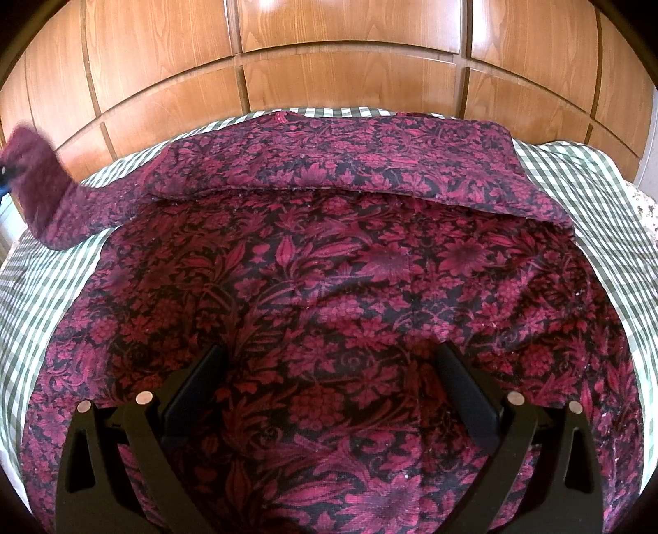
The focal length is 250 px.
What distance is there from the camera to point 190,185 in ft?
0.656

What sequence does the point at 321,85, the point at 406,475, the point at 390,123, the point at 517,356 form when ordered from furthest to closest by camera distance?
the point at 321,85, the point at 390,123, the point at 517,356, the point at 406,475

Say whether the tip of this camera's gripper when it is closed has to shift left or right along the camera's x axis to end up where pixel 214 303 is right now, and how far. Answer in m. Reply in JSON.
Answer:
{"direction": "left", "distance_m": 0.072}

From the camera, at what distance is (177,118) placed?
359mm

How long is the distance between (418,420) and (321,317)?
78 mm

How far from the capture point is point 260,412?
0.110m

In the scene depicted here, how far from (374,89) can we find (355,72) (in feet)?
0.149

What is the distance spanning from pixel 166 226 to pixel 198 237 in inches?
1.79

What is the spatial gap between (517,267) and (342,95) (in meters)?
0.373

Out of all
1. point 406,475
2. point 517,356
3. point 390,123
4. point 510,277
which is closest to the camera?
point 406,475

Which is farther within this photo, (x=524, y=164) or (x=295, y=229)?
(x=524, y=164)

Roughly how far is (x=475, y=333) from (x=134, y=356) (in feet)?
0.679

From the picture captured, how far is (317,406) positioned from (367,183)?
16.2cm

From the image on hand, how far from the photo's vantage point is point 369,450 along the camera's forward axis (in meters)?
0.094

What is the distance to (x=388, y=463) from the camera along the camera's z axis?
0.088 meters

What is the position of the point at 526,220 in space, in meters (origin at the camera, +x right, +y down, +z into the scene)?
(0.184, -0.049, 0.175)

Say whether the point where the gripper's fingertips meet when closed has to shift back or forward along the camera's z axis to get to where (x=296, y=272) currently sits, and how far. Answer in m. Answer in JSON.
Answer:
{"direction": "forward", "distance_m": 0.030}

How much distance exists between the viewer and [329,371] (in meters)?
0.123

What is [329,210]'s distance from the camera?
0.622 ft

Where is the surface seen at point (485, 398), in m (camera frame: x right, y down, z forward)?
(0.056, 0.044, 0.068)

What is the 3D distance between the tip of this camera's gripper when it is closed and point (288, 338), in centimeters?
2.4

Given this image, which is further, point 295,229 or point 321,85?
point 321,85

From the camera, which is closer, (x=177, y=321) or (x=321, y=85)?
(x=177, y=321)

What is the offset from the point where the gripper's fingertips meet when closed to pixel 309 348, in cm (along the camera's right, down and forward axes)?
(-1.1, 0.4, 0.3)

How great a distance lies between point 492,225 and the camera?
0.175 m

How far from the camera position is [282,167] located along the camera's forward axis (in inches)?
7.75

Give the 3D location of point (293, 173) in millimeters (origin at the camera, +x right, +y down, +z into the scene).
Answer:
(-28, -83, 195)
